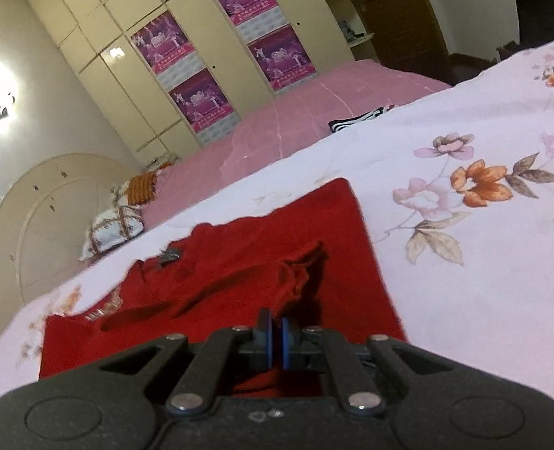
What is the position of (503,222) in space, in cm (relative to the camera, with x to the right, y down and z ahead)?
(15.8, -0.5, 16.8)

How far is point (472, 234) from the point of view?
17.7cm

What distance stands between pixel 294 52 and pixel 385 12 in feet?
3.95

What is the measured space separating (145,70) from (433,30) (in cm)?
291.2

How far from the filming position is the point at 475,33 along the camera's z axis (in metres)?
2.02

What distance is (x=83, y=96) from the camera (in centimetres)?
210.6

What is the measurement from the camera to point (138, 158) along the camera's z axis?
8.583ft

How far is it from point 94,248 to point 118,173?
1.10 m

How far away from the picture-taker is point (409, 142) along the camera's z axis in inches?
11.63

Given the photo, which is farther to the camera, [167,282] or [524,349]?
[167,282]

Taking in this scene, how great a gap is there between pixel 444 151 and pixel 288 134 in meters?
0.99

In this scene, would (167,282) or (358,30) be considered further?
(358,30)

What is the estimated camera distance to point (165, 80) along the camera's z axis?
225.0 cm

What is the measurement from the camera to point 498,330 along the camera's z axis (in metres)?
0.13

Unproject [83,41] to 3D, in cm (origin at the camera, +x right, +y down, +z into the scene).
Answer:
(-170.7, -166.9, 189.9)

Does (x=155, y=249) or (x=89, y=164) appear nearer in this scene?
(x=155, y=249)

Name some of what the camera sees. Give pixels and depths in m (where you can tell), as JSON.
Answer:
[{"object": "sweater", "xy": [212, 292], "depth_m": 0.206}, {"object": "striped cloth", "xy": [360, 118]}, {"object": "pale pink bedspread", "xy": [507, 272], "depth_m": 0.144}]

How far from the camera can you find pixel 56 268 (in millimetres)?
1320
